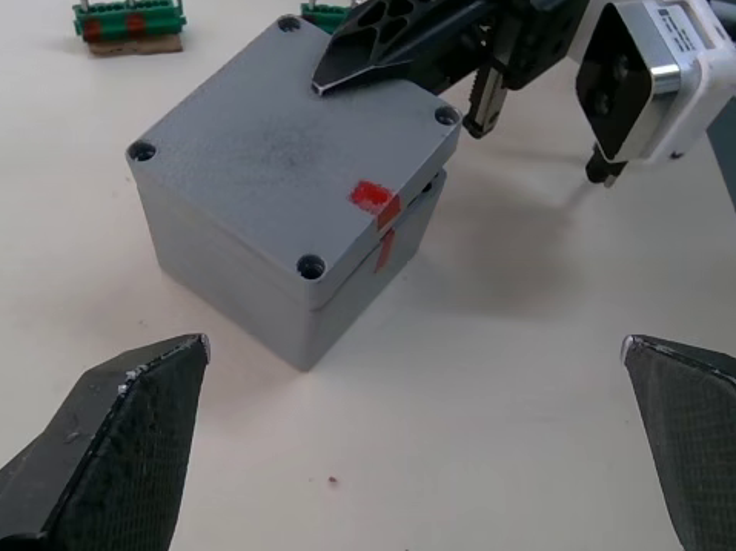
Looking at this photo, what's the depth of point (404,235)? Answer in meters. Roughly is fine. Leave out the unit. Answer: 0.22
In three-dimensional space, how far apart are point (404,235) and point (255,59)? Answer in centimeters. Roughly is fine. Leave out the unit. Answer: 8
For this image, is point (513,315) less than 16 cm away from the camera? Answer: no
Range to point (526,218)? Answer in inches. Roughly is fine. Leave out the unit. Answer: 11
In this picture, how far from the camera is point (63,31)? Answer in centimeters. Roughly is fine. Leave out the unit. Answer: 30
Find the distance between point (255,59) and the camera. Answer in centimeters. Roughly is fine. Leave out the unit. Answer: 20
